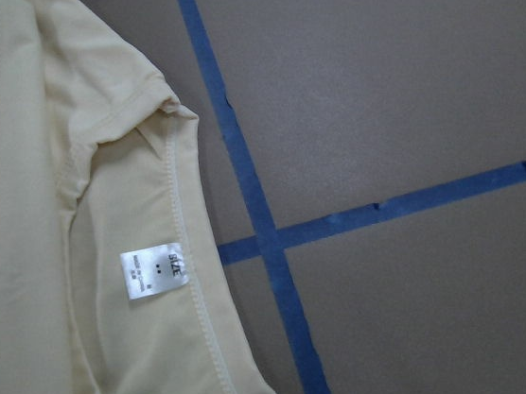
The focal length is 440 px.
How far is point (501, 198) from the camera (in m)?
0.197
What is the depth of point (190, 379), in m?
0.172
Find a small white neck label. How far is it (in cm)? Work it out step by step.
Position in the image: (155, 269)
Opposite edges: (124, 277), (184, 262)
Apparent size = sqrt((184 - 124)**2 + (277 - 262)**2) = 62 px
Actual size ~ 2.6 cm
Depth = focal length * actual size / apparent size = 440 * 2.6 / 62 = 18.5 cm
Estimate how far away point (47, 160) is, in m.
0.217
